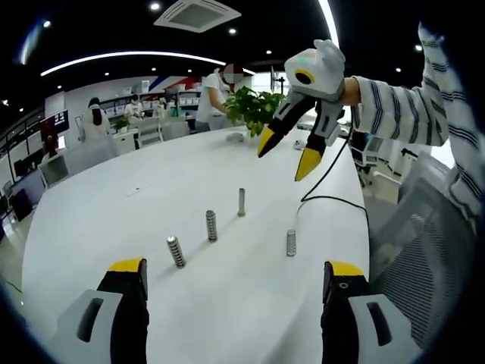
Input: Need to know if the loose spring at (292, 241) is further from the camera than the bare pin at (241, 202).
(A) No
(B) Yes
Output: A
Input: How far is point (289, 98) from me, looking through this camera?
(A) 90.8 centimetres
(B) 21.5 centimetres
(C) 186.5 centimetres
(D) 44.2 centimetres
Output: B
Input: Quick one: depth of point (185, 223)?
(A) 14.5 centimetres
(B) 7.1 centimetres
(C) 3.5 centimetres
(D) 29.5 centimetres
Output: D
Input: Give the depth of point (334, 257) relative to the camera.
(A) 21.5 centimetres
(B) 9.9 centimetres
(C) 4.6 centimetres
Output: A
